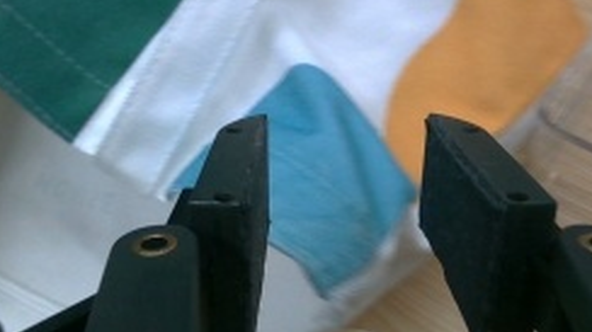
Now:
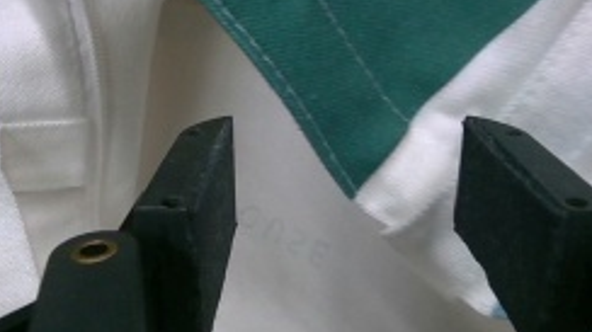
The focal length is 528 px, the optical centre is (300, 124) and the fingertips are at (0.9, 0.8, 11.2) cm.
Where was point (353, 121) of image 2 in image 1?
[60, 91]
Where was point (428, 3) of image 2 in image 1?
[114, 8]
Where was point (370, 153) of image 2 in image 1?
[79, 111]
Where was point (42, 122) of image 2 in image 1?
out of view
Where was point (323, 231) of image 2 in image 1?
[108, 186]
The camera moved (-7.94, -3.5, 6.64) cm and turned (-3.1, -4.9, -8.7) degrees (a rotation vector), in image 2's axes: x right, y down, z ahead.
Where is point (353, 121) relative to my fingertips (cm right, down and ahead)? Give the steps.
Same point in image 1: (60, 91)
Lens distortion: small
Without the rotation = (60, 91) rotated by (3.1, 4.9, 8.7) degrees = (121, 32)
Shift in x = 121 - 353 = -232 px
Pixels from centre = 121 - 300 = -179 px
Depth = (focal length * move right - pixels from centre * move ahead) / shift = (528 * (-7.94) - (-179) * 6.64) / (-232) = (-4192.32 - (-1188.56)) / (-232) = -3003.76 / (-232) = 12.9 cm
Right of the camera = (x - centre x) * depth / focal length = (353 - 300) * 12.9 / 528 = 1.3 cm
Down from the camera = (y - centre y) * depth / focal length = (121 - 124) * 12.9 / 528 = -0.1 cm
Offset = (right, down, depth) - fingertips = (1.3, -0.1, 12.9) - (0.9, 0.8, 11.2) = (0.4, -0.9, 1.7) cm
Would the fingertips close on that exact spot? no
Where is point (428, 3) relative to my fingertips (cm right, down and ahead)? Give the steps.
Same point in image 1: (114, 8)
Lens distortion: small
Without the rotation = (114, 8) rotated by (3.1, 4.9, 8.7) degrees = (182, -42)
Shift in x = 182 - 428 = -246 px
Pixels from centre = 182 - 300 = -118 px
Depth = (focal length * move right - pixels from centre * move ahead) / shift = (528 * (-7.94) - (-118) * 6.64) / (-246) = (-4192.32 - (-783.52)) / (-246) = -3408.8 / (-246) = 13.9 cm
Right of the camera = (x - centre x) * depth / focal length = (428 - 300) * 13.9 / 528 = 3.4 cm
Down from the camera = (y - centre y) * depth / focal length = (3 - 124) * 13.9 / 528 = -3.2 cm
Offset = (right, down, depth) - fingertips = (3.4, -3.2, 13.9) - (0.9, 0.8, 11.2) = (2.5, -4.0, 2.7) cm
Would the fingertips close on that exact spot? no
